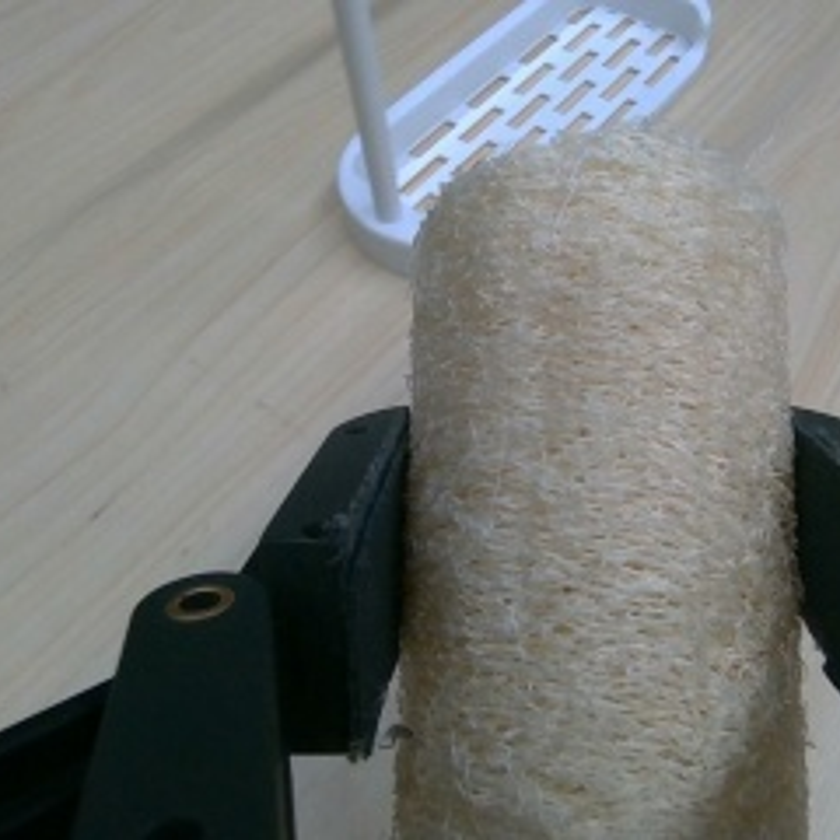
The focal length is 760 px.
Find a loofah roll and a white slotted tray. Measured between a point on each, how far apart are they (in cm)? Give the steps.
Loofah roll: at (603, 666), depth ≈ 7.3 cm
White slotted tray: at (575, 64), depth ≈ 28.4 cm
Gap in the image plane ≈ 15.7 cm
Depth gap = 28.4 - 7.3 = 21.1 cm
Total distance = √(gap in the image plane² + depth gap²) = √(15.7² + 21.1²) = 26.3 cm
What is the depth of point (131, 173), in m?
0.255
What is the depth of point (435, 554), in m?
0.081
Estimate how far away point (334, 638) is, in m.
0.070
